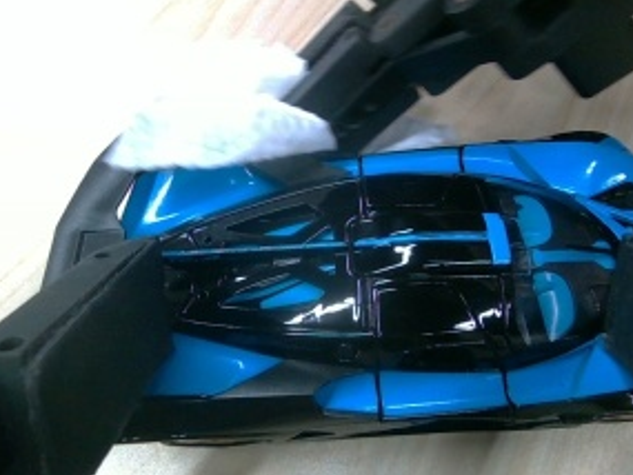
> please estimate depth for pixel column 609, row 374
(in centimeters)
8.4
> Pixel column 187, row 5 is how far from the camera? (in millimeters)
185
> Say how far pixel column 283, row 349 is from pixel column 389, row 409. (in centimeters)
2.3
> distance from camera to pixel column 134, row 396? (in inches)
2.9
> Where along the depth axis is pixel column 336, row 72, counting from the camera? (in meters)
0.109
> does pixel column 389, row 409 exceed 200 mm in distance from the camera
No
